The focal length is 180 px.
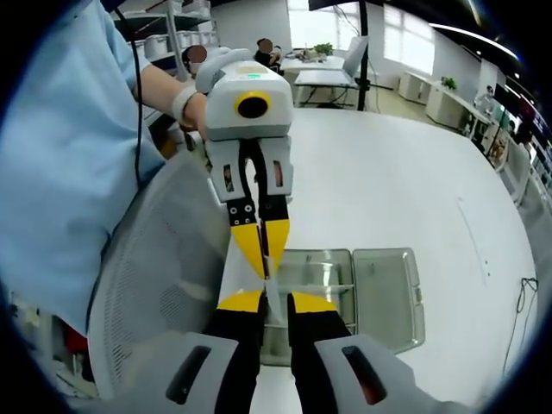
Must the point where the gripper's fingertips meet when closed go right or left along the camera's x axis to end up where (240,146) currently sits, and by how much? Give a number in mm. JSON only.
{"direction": "left", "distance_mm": 38}

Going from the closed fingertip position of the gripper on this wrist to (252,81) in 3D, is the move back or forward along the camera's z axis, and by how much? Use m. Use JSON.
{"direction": "back", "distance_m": 0.023}

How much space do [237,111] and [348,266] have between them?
230 millimetres

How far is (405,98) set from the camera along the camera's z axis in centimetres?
284.3

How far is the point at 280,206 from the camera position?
6.03 inches

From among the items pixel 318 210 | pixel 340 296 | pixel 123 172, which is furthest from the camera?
pixel 318 210

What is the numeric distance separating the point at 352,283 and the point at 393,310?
8.2cm

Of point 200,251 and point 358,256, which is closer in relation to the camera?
point 358,256

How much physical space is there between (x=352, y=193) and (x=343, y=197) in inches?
0.96

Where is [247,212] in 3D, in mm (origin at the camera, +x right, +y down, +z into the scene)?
(-23, 1, 144)

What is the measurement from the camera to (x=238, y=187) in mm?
148

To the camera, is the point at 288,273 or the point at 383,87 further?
the point at 383,87

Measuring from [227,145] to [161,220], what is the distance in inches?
6.91

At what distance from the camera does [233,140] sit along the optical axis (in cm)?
15.6

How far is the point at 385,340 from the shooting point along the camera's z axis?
0.166m

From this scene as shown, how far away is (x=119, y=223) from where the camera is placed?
0.179 m

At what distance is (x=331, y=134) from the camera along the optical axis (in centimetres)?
51.1

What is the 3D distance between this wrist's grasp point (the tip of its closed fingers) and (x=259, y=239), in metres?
0.046

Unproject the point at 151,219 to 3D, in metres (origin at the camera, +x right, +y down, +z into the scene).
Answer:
(-0.186, 0.013, 0.225)

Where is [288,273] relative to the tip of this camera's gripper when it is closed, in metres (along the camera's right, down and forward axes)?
(0.014, 0.036, 0.146)

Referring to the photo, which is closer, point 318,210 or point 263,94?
point 263,94

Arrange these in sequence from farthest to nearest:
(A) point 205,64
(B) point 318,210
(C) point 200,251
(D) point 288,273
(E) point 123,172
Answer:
(B) point 318,210, (C) point 200,251, (D) point 288,273, (E) point 123,172, (A) point 205,64

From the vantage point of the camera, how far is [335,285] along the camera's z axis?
0.238m

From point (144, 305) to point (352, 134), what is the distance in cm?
65.2

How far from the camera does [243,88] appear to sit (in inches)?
4.09

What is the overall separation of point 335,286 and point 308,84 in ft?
2.412

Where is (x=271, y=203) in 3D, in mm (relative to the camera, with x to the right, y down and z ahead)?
(-5, -6, 152)
